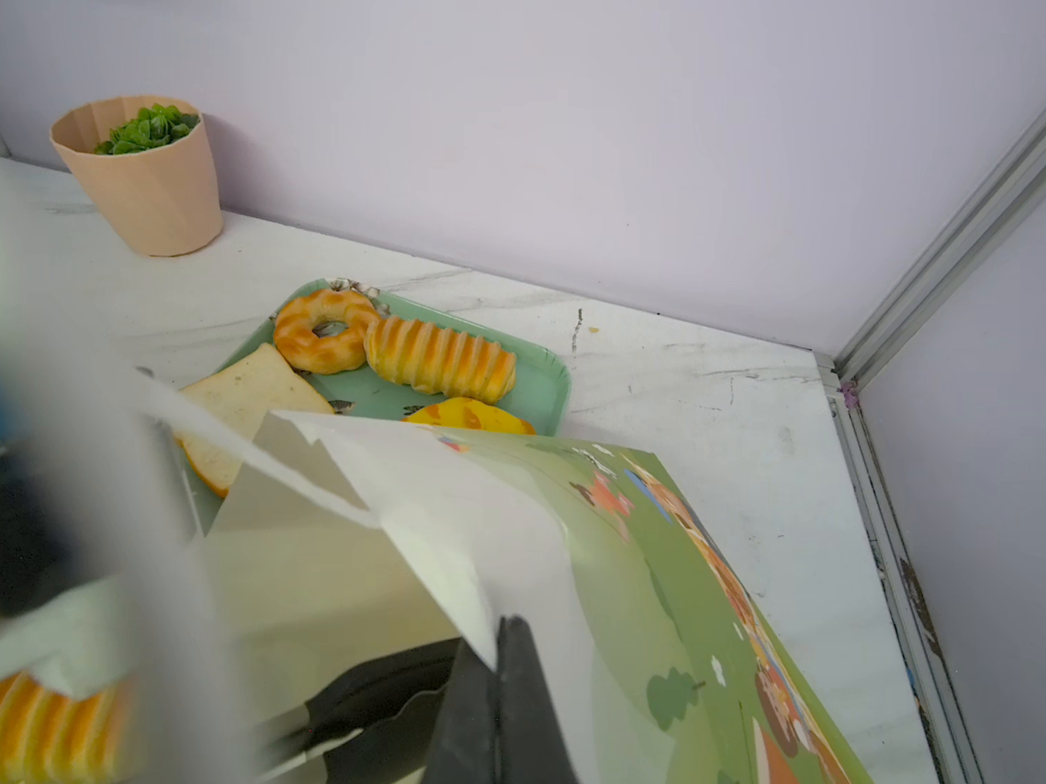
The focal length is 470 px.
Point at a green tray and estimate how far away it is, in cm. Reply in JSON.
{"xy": [371, 398], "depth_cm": 44.9}
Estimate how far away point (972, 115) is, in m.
0.40
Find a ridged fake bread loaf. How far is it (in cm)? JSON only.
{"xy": [427, 357], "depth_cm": 43.4}
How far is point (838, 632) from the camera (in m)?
0.36
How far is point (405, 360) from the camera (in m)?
0.43
